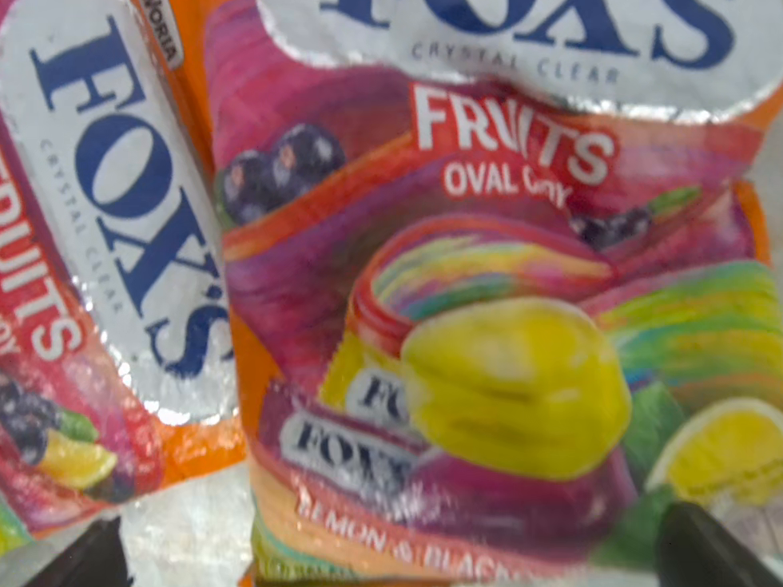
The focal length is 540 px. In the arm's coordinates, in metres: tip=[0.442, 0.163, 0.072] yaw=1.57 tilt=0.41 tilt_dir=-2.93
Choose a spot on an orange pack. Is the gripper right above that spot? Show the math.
Orange pack: pixel (494, 85)
Going straight down, the gripper lands at: (380, 515)
Gap right in the picture ≈ 0.021 m
Gap up in the picture ≈ 0.079 m
Picture right, in the arm's axes = (cos(yaw), sin(yaw)) = (cos(1.57), sin(1.57)) = (0.001, 1.000)
Picture up, in the arm's axes = (-sin(yaw), cos(yaw)) = (-1.000, 0.001)
Move = gap right × picture right + gap up × picture up = 0.021 × (0.001, 1.000) + 0.079 × (-1.000, 0.001) = (-0.079, 0.021) m
New position = tip + move = (0.442, 0.163) + (-0.079, 0.021) = (0.363, 0.184) m
Distance to move = √((-0.079)² + 0.021²) = 0.082 m
Lined up (within 0.02 m)? 0.082 ≥ 0.02, so no
